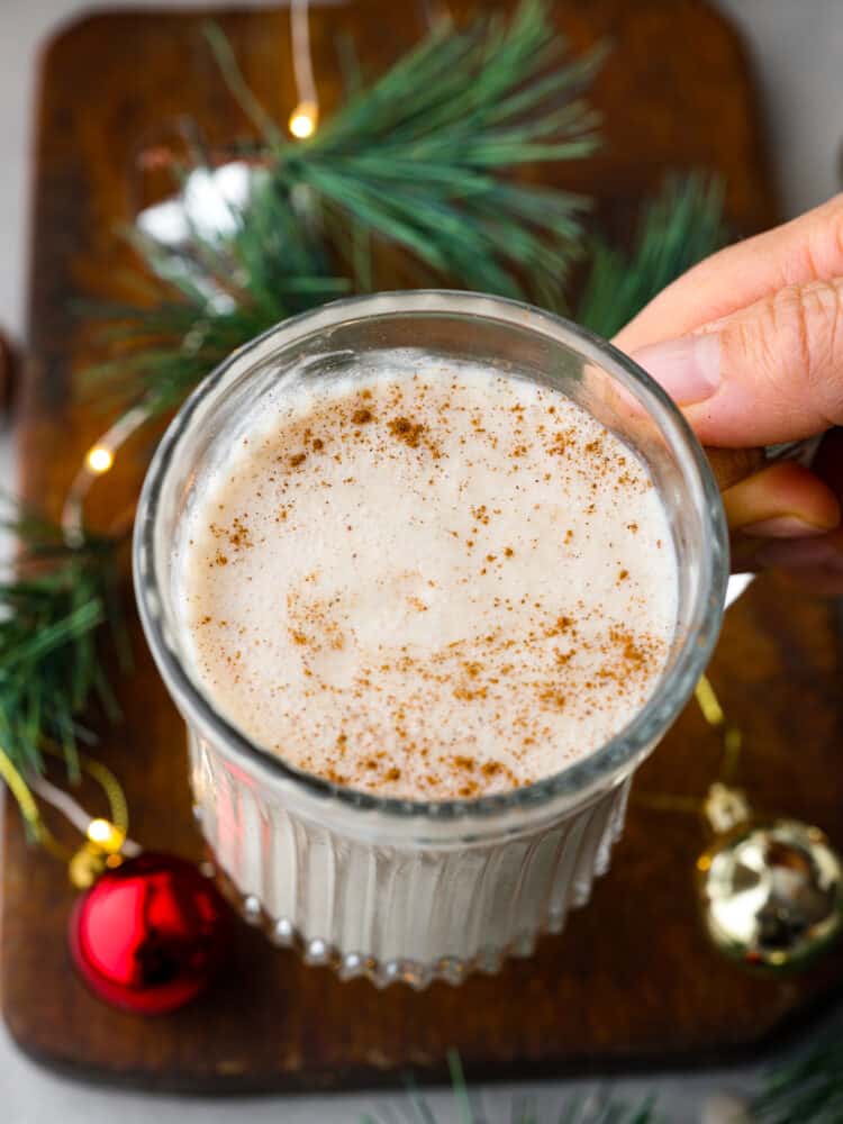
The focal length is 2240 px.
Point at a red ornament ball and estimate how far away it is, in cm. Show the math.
Location: (150, 933)
Endpoints: (90, 987), (209, 880)
Size in pixels = √((209 − 90)² + (987 − 880)²) = 160 px
True size ≈ 2.8 cm
Depth = focal length × true size / size in pixels = 2240 × 2.8 / 160 = 39.2 cm
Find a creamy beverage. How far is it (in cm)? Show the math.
Location: (428, 579)
Endpoints: (175, 562), (674, 599)
Size in pixels = √((674 − 175)² + (599 − 562)²) = 500 px
True size ≈ 7.5 cm
Depth = focal length × true size / size in pixels = 2240 × 7.5 / 500 = 33.6 cm
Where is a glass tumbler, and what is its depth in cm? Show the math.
Location: (420, 848)
Endpoints: (387, 982), (460, 297)
Size in pixels = √((460 − 387)² + (982 − 297)²) = 689 px
True size ≈ 10.5 cm
Depth = focal length × true size / size in pixels = 2240 × 10.5 / 689 = 34.1 cm
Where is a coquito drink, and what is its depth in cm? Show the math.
Location: (426, 623)
Endpoints: (381, 982), (460, 297)
Size in pixels = √((460 − 381)² + (982 − 297)²) = 690 px
True size ≈ 10.4 cm
Depth = focal length × true size / size in pixels = 2240 × 10.4 / 690 = 33.8 cm
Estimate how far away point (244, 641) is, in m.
0.330
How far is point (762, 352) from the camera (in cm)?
34.6
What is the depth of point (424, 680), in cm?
32.9
